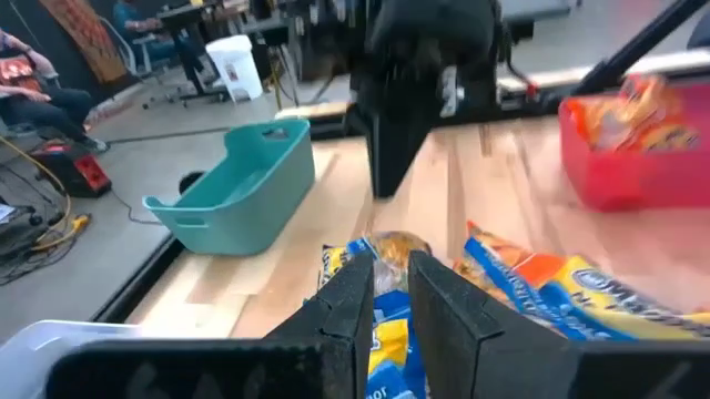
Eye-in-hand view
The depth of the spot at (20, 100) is 3.000 metres.
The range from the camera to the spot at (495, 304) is 0.071 metres.
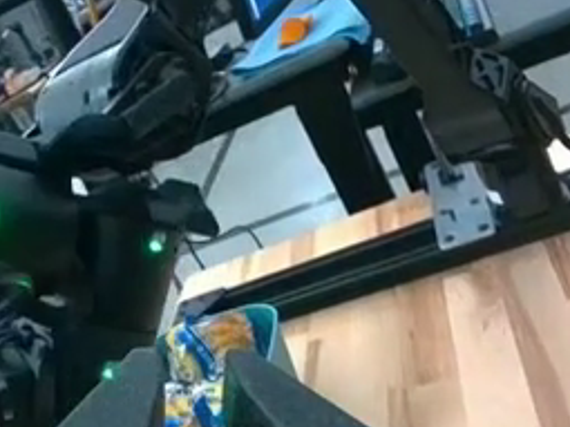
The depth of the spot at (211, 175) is 3.713 metres.
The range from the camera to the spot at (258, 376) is 0.095 metres.
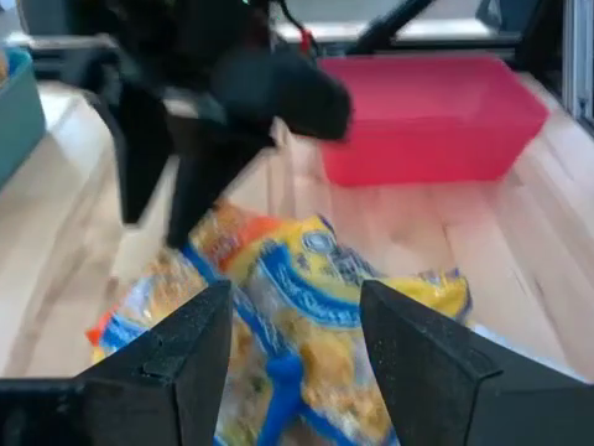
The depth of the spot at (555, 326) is 0.278 metres.
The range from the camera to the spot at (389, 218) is 0.345 metres.
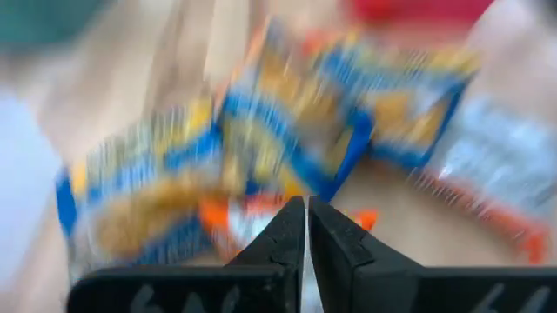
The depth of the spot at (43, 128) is 0.257 metres.
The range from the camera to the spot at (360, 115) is 0.203 metres.
